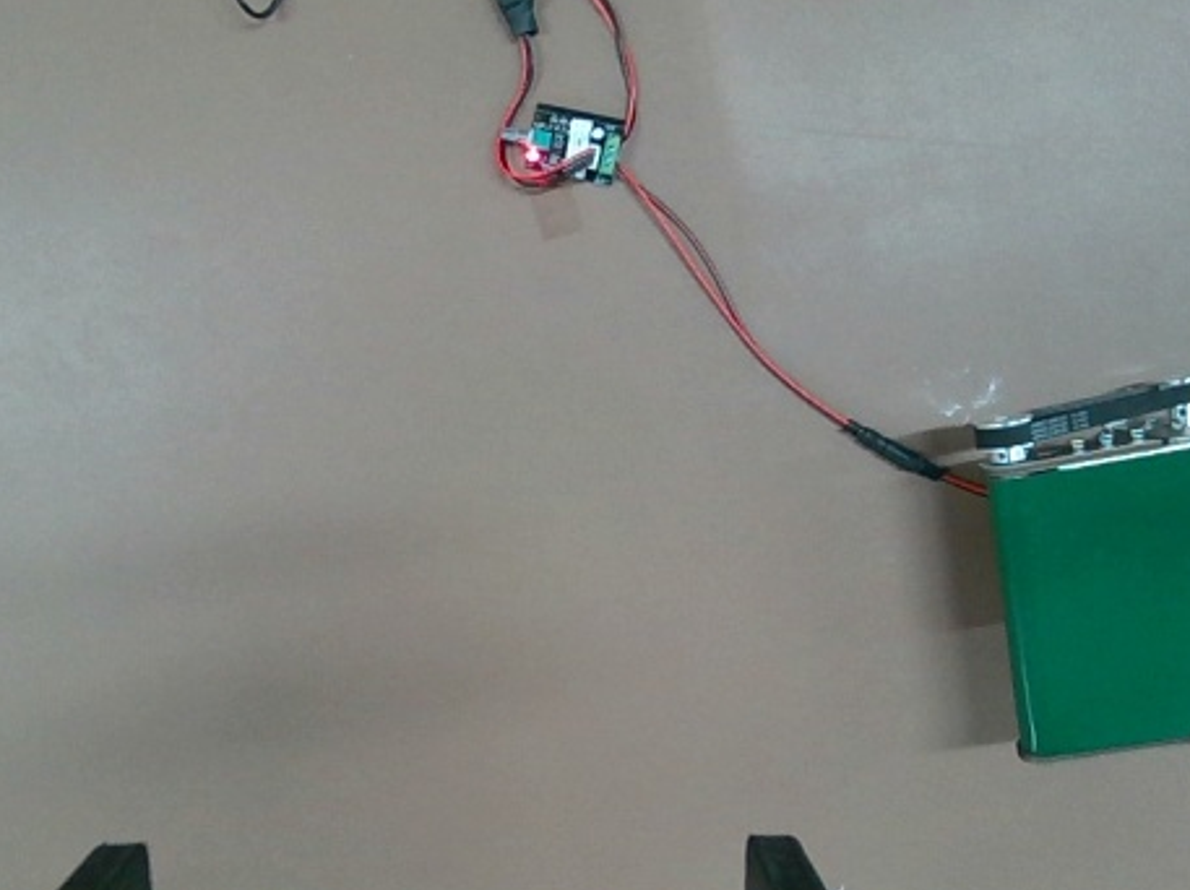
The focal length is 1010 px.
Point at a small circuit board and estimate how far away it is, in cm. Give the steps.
Location: (558, 134)
Edges: (530, 134), (619, 154)
Size in pixels = sqrt((619 - 530)^2 + (154 - 134)^2) = 91 px
True size ≈ 4.9 cm
Depth = focal length * true size / size in pixels = 1010 * 4.9 / 91 = 54.4 cm
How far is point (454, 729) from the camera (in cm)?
61.2
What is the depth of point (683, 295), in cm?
56.1
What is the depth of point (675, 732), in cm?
60.1
